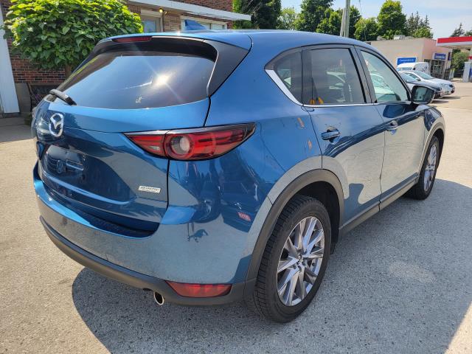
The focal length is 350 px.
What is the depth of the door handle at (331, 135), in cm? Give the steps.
Opposite edges: (322, 139), (338, 130)
True span ≈ 10.2 cm
Span in the image = √((338 − 322)² + (139 − 130)²) = 18 px
Depth = focal length × true span / span in the image = 350 × 10.2 / 18 = 198.3 cm
